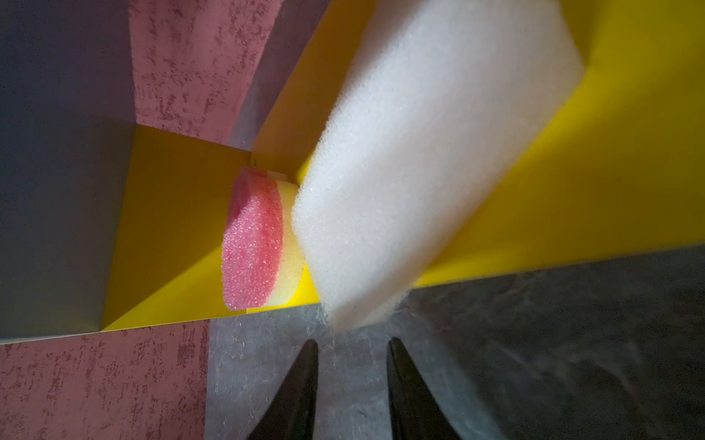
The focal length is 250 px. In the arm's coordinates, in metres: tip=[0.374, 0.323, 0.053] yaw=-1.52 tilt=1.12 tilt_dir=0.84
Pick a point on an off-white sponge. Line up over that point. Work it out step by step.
Off-white sponge: at (419, 171)
Spot straight below the gripper: (410, 339)
Offset right in the picture: about 0.035 m
Offset up in the picture: about 0.059 m
Picture right, in the arm's axes = (cos(yaw), sin(yaw)) = (cos(-1.52), sin(-1.52)) = (0.051, -0.999)
Picture up, in the arm's axes = (-sin(yaw), cos(yaw)) = (0.999, 0.051)
Move = offset right * picture right + offset up * picture up = 0.035 * (0.051, -0.999) + 0.059 * (0.999, 0.051) = (0.061, -0.032) m
Target = tip + move = (0.374, 0.323) + (0.061, -0.032) = (0.435, 0.291) m
Length of the move = sqrt(0.061^2 + (-0.032)^2) = 0.069 m
Lined up before moving (within 0.02 m)? 0.069 >= 0.02, so no
